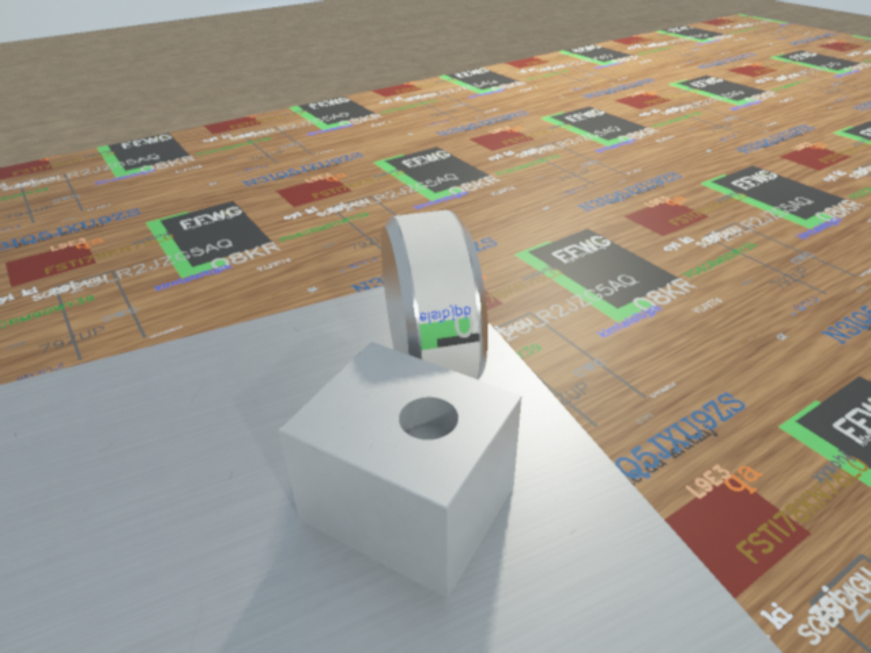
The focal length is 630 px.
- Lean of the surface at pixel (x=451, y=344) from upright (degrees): 10 degrees
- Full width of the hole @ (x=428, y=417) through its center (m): 0.022 m
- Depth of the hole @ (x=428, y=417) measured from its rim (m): 0.015 m
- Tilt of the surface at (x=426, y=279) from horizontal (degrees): 41 degrees
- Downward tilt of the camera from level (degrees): 37 degrees
